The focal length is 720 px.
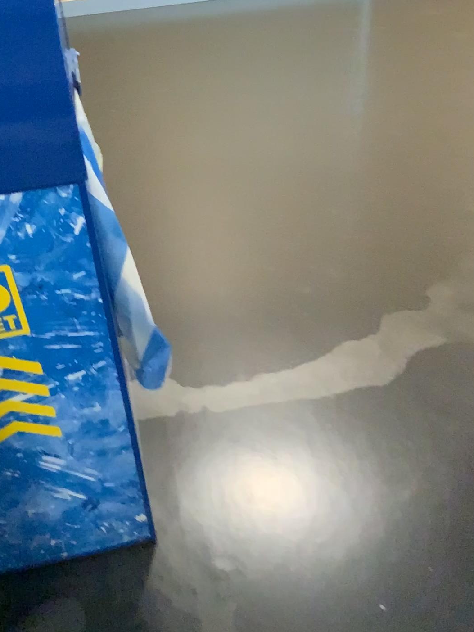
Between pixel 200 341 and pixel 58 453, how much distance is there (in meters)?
0.71

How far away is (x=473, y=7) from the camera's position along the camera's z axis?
3.47 metres

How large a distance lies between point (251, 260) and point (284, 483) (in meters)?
0.76

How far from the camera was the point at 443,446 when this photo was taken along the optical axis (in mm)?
1600

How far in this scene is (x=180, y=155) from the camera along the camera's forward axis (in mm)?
2536

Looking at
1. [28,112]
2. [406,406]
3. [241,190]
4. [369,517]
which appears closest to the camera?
[28,112]

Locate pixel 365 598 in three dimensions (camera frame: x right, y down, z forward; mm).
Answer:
(239, 524, 1361)

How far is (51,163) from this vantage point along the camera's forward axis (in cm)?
85

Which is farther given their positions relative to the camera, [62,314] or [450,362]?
[450,362]

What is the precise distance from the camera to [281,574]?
4.59 feet

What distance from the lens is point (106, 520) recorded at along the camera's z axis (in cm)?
136

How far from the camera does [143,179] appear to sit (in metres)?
2.43

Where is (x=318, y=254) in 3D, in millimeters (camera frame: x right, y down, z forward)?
(241, -183, 2112)

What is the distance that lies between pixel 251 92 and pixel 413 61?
0.74m

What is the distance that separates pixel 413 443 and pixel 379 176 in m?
1.09

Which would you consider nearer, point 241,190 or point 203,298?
point 203,298

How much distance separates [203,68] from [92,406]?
7.50ft

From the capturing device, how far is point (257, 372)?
5.85 ft

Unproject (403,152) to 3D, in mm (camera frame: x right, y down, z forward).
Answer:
(582, -572, 2505)

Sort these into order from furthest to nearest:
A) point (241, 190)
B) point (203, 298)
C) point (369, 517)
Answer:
point (241, 190) → point (203, 298) → point (369, 517)

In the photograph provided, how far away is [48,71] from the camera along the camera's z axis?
0.79 meters

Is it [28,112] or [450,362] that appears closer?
[28,112]

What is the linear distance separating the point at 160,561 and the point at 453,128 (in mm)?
1913
